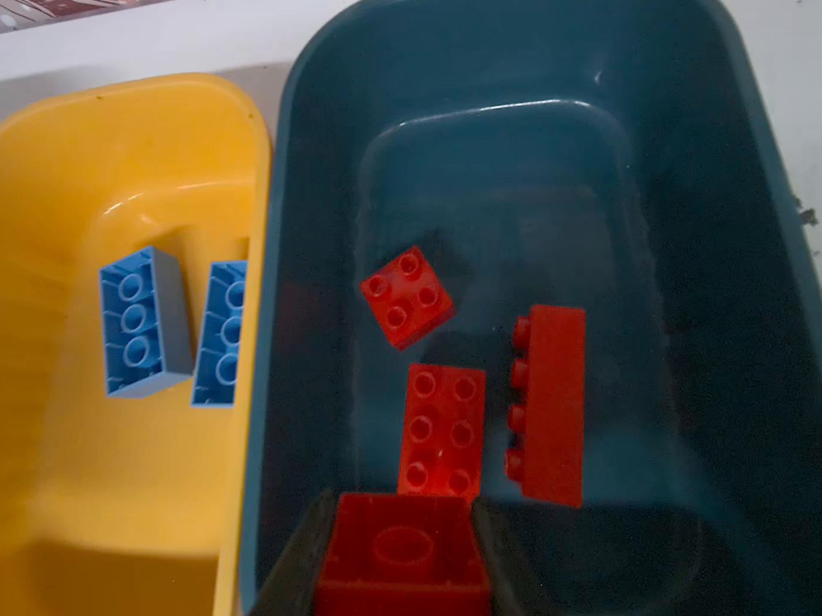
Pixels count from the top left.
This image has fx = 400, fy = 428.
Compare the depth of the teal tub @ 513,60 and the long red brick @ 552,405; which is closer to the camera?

The long red brick, it seems.

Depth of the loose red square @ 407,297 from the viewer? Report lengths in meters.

It's 0.175 meters away.

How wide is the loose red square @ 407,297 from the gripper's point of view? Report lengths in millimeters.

My estimate is 31 millimeters.

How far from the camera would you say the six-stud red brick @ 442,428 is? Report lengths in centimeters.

15.8 centimeters or so.

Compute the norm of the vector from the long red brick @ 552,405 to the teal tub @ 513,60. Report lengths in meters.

~0.145 meters

